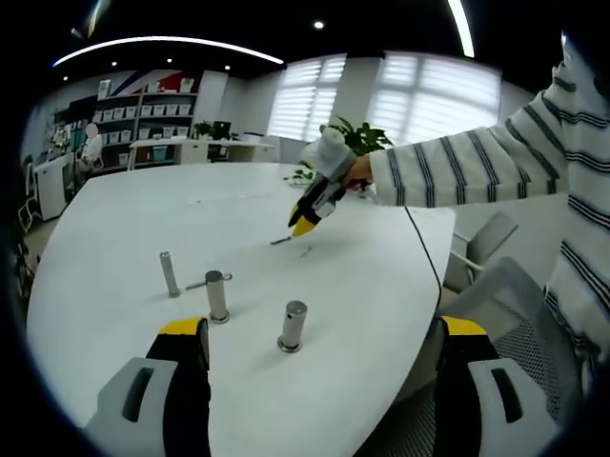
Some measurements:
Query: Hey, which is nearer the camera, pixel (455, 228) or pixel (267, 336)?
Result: Pixel (267, 336).
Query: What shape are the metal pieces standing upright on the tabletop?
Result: They are cylindrical, with a wider round flange at the base.
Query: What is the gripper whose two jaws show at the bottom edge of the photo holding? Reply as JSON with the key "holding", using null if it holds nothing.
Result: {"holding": null}
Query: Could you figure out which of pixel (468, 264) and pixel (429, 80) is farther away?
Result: Pixel (429, 80).
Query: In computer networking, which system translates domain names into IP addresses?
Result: DNS (Domain Name System)
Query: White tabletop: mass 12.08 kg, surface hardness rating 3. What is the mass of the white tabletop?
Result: 12.08 kg
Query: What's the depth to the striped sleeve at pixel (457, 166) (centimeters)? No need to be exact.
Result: About 23 cm.
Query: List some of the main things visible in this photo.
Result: table, metal pins, chairs, plant, shelves, windows
